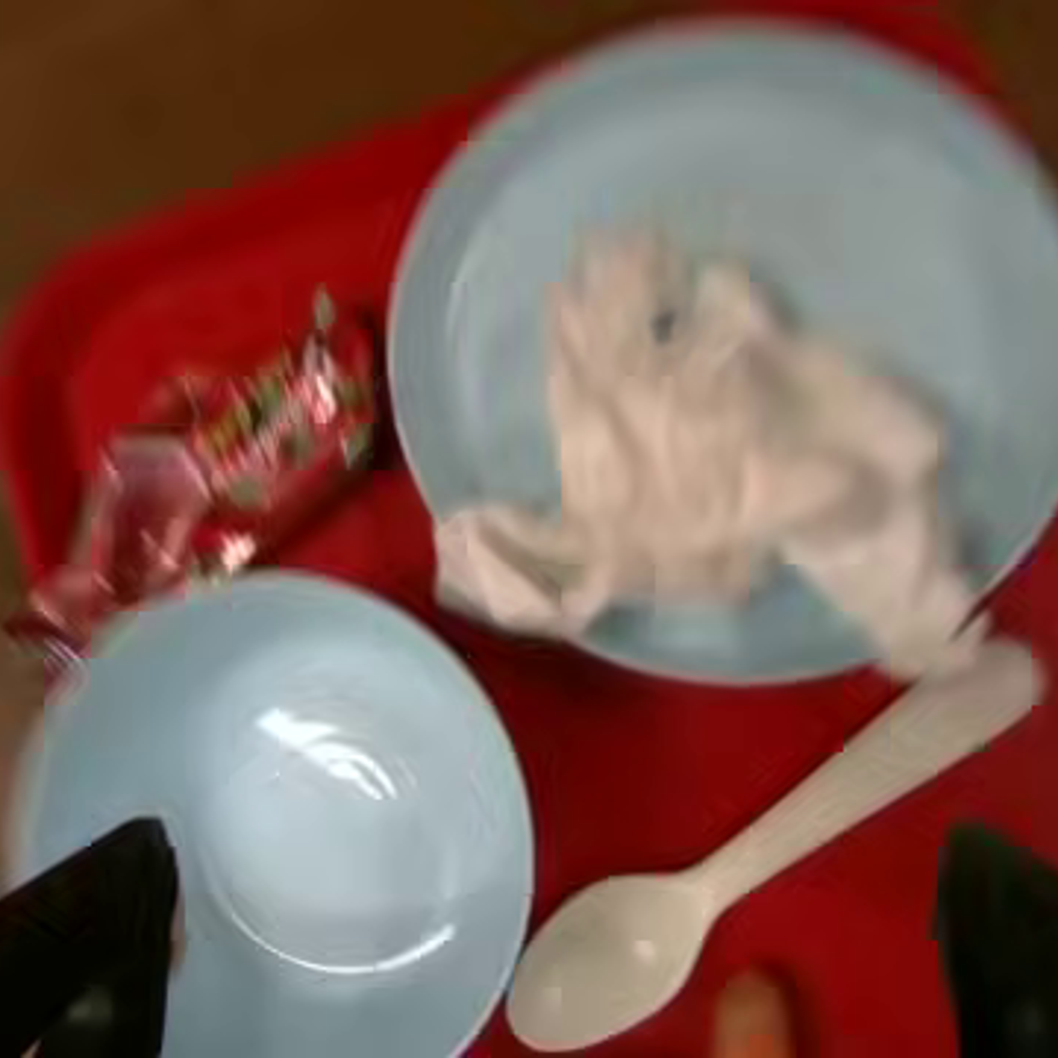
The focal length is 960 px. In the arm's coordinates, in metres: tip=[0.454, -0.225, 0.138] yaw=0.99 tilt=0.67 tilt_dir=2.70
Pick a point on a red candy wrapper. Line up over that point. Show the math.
Red candy wrapper: pixel (210, 468)
Where the gripper would land: (623, 782)
Error right in the picture ≈ -0.113 m
Error up in the picture ≈ 0.083 m
Picture right, in the arm's axes = (cos(yaw), sin(yaw)) = (cos(0.99), sin(0.99)) = (0.549, 0.836)
Picture up, in the arm's axes = (-sin(yaw), cos(yaw)) = (-0.836, 0.549)
Move = error right · picture right + error up · picture up = -0.113 · (0.549, 0.836) + 0.083 · (-0.836, 0.549) = (-0.131, -0.049) m
Target = tip + move = (0.454, -0.225) + (-0.131, -0.049) = (0.323, -0.274) m
Length of the move = √((-0.131)² + (-0.049)²) = 0.140 m
Lined up before the move (within 0.02 m)? 0.140 ≥ 0.02, so no
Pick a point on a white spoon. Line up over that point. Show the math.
White spoon: pixel (765, 853)
Where the gripper would land: (623, 782)
Error right in the picture ≈ 0.036 m
Error up in the picture ≈ -0.016 m
Picture right, in the arm's axes = (cos(yaw), sin(yaw)) = (cos(0.99), sin(0.99)) = (0.549, 0.836)
Picture up, in the arm's axes = (-sin(yaw), cos(yaw)) = (-0.836, 0.549)
Move = error right · picture right + error up · picture up = 0.036 · (0.549, 0.836) + (-0.016) · (-0.836, 0.549) = (0.033, 0.021) m
Target = tip + move = (0.454, -0.225) + (0.033, 0.021) = (0.487, -0.204) m
Length of the move = √(0.033² + 0.021²) = 0.039 m
Lined up before the move (within 0.02 m)? 0.039 ≥ 0.02, so no
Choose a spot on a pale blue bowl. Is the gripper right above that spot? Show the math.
Pale blue bowl: pixel (271, 809)
Where the gripper would land: (623, 782)
Error right in the picture ≈ -0.090 m
Error up in the picture ≈ -0.008 m
Picture right, in the arm's axes = (cos(yaw), sin(yaw)) = (cos(0.99), sin(0.99)) = (0.549, 0.836)
Picture up, in the arm's axes = (-sin(yaw), cos(yaw)) = (-0.836, 0.549)
Move = error right · picture right + error up · picture up = -0.090 · (0.549, 0.836) + (-0.008) · (-0.836, 0.549) = (-0.043, -0.080) m
Target = tip + move = (0.454, -0.225) + (-0.043, -0.080) = (0.411, -0.305) m
Length of the move = √((-0.043)² + (-0.080)²) = 0.091 m
Lined up (within 0.02 m)? 0.091 ≥ 0.02, so no
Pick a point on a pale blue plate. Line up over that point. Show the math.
Pale blue plate: pixel (856, 204)
Where the gripper would land: (623, 782)
Error right in the picture ≈ 0.068 m
Error up in the picture ≈ 0.161 m
Picture right, in the arm's axes = (cos(yaw), sin(yaw)) = (cos(0.99), sin(0.99)) = (0.549, 0.836)
Picture up, in the arm's axes = (-sin(yaw), cos(yaw)) = (-0.836, 0.549)
Move = error right · picture right + error up · picture up = 0.068 · (0.549, 0.836) + 0.161 · (-0.836, 0.549) = (-0.097, 0.145) m
Target = tip + move = (0.454, -0.225) + (-0.097, 0.145) = (0.357, -0.080) m
Length of the move = √((-0.097)² + 0.145²) = 0.174 m
Lined up before the move (within 0.02 m)? 0.174 ≥ 0.02, so no
